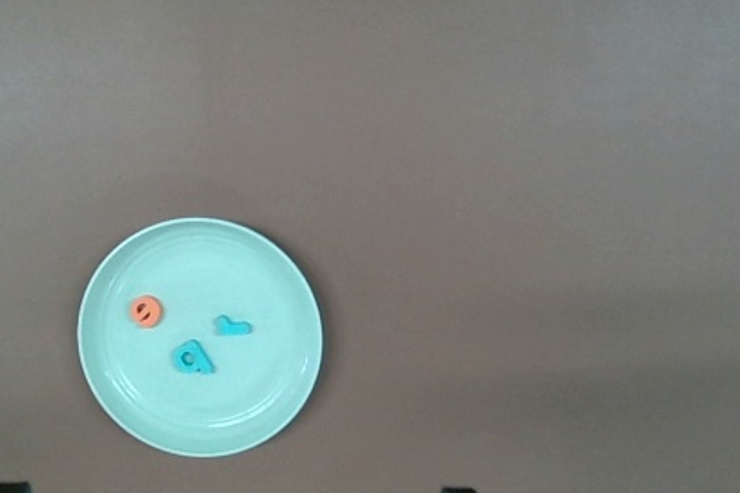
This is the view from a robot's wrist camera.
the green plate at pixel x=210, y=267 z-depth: 56.9 cm
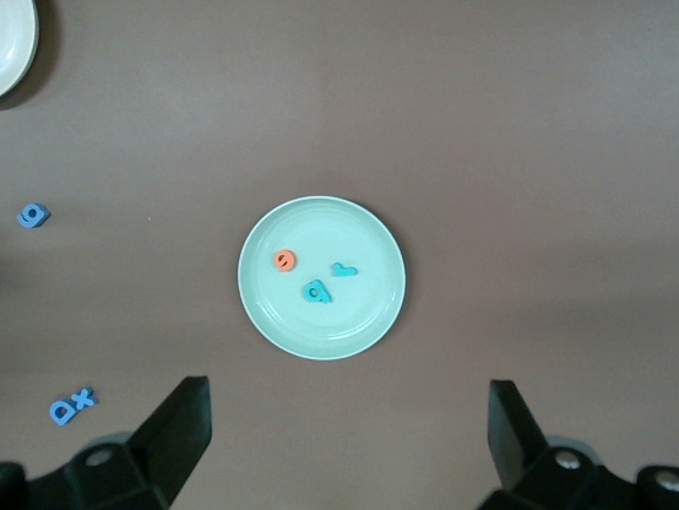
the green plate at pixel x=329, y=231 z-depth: 57.0 cm
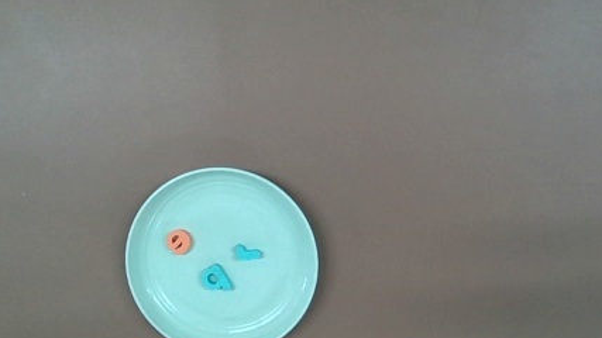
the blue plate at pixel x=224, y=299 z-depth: 58.3 cm
